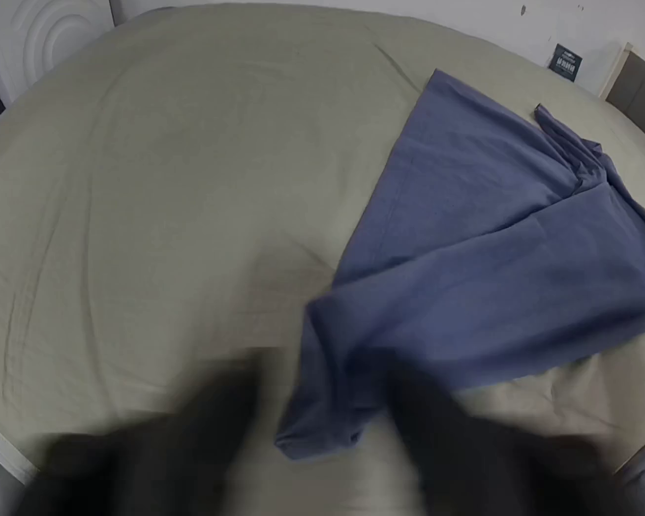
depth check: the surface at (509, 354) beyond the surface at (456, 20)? No.
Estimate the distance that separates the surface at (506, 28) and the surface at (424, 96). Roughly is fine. Taking depth into account, the surface at (506, 28) and the surface at (424, 96) are 94 centimeters apart.
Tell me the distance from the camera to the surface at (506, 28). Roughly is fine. From where the picture was taken, the surface at (506, 28) is about 65 centimeters away.
